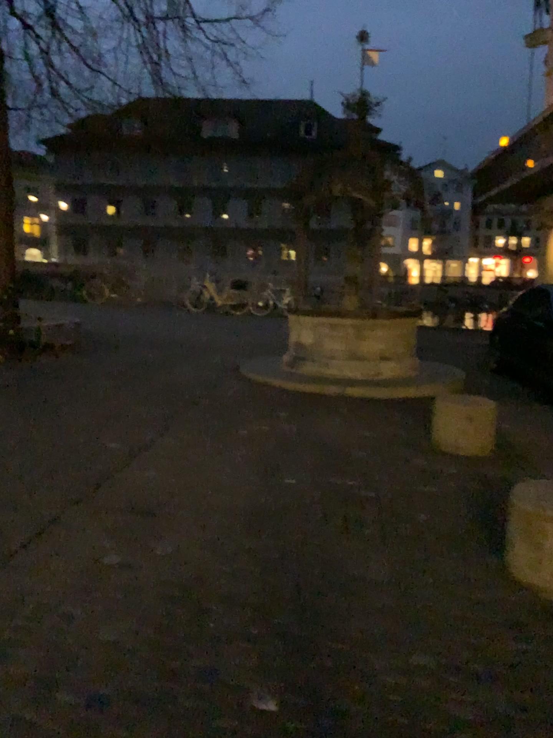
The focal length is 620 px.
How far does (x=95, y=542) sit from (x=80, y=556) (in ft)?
0.51

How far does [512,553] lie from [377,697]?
1.10 m

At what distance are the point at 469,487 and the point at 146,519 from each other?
2119 millimetres

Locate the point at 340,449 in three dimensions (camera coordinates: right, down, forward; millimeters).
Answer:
(503, 692, 4812)

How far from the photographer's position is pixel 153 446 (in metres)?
4.61

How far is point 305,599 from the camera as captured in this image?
255 centimetres

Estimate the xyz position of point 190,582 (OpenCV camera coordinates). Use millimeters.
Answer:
(-364, 945, 2635)

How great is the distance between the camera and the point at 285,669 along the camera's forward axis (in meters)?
2.08

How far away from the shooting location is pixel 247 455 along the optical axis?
14.9 feet

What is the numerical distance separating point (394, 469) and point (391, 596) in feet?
5.96

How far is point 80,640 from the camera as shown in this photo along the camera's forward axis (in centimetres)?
219

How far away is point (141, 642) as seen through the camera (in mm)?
2188

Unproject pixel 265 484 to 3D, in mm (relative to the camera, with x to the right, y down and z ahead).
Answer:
(-67, 792, 3963)

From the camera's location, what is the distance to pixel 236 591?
8.48ft

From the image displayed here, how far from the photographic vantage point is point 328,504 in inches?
144

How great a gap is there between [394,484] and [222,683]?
7.54 ft

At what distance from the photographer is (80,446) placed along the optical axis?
4.49m
